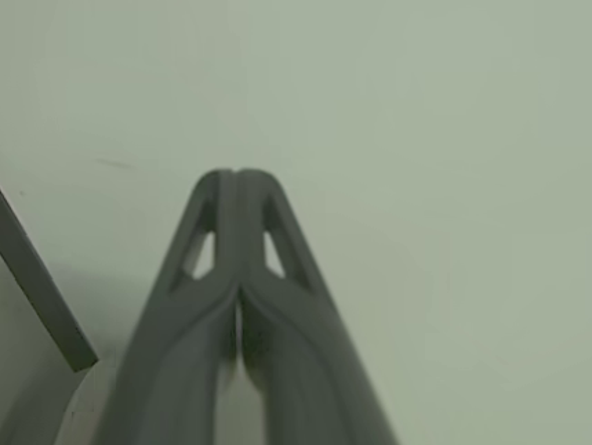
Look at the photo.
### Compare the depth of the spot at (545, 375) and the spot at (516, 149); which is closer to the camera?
spot at (516, 149)

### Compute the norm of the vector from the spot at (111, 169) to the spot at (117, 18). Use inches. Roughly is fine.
7

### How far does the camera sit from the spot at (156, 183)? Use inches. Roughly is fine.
27

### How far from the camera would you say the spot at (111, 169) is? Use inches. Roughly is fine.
27

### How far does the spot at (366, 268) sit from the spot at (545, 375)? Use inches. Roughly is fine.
10

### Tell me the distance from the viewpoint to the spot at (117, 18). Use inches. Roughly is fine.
22

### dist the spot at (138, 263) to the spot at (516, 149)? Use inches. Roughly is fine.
17

